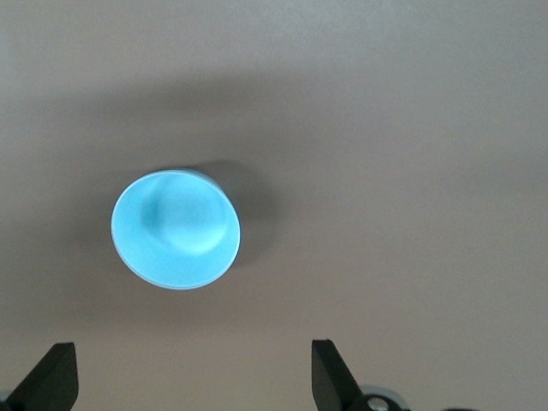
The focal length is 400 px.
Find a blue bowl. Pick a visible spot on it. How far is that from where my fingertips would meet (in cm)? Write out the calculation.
Where the fingertips would meet: at (194, 348), depth ≈ 16.4 cm
Blue bowl: at (175, 230), depth ≈ 41.4 cm
Ahead = object depth - fingertip depth = 41.4 - 16.4 = 25.0 cm
Right of the fingertips ≈ -3.6 cm
Down from the fingertips ≈ -3.2 cm
Straight-line distance = √(ahead² + right² + down²) = √(25.0² + (-3.6)² + (-3.2)²) = 25.5 cm
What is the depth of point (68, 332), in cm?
49.1
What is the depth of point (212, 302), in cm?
45.2
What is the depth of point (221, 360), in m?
0.482
